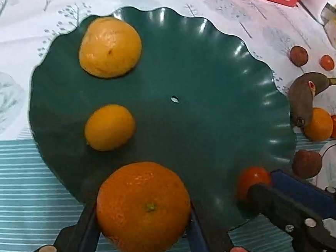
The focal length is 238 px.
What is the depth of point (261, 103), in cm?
21.9
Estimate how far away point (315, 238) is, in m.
0.085
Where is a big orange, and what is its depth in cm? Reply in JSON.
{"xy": [144, 209], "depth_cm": 9.6}
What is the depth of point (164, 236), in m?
0.097
